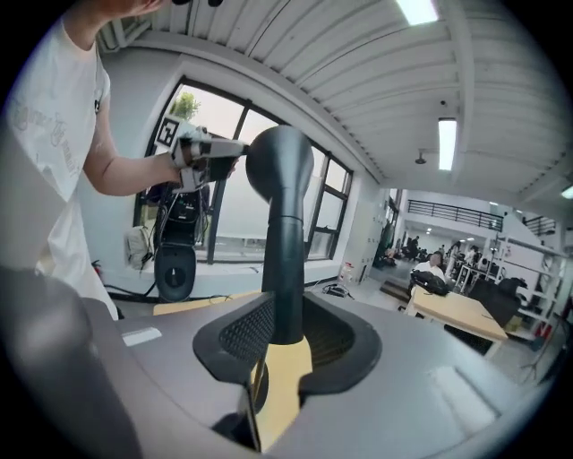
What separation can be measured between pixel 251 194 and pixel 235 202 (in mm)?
249

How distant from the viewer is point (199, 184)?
10.17 inches

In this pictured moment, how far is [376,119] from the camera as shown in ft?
4.818

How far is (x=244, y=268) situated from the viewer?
5.814 ft

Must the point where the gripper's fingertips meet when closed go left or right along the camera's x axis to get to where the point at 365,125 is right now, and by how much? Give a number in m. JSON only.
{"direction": "right", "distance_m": 1.232}

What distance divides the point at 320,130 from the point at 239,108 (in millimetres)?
1210

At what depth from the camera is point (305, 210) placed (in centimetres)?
240.5

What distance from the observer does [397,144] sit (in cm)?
179.9

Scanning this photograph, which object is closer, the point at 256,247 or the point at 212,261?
the point at 212,261

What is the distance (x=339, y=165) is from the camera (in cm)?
266.4

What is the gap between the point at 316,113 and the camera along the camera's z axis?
1558mm

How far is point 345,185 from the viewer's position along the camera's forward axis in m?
2.931

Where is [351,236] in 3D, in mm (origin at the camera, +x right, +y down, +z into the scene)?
(1347, 193, 2779)

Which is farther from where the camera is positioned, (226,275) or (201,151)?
(226,275)

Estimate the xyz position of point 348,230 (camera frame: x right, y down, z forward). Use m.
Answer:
(1.312, 0.078, 2.843)

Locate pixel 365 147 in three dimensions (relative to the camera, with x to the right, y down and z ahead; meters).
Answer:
(1.529, -1.597, 2.266)

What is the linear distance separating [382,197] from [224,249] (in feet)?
14.090

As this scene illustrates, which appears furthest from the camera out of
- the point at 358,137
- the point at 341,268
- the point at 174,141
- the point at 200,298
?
the point at 341,268

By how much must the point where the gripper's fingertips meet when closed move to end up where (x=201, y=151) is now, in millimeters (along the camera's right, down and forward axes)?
(-147, -186, 89)

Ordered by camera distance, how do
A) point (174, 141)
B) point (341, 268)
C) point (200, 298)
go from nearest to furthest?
point (174, 141) < point (200, 298) < point (341, 268)

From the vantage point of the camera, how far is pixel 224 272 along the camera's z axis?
1535 mm

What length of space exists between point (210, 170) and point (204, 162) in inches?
1.01

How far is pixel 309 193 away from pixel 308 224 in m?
0.577

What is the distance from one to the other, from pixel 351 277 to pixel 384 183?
2.723m

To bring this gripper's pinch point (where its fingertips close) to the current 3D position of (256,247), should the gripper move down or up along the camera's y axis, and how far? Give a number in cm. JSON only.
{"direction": "down", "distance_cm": 26.9}

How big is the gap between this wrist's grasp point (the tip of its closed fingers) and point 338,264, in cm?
309.2

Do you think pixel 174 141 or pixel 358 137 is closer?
pixel 174 141
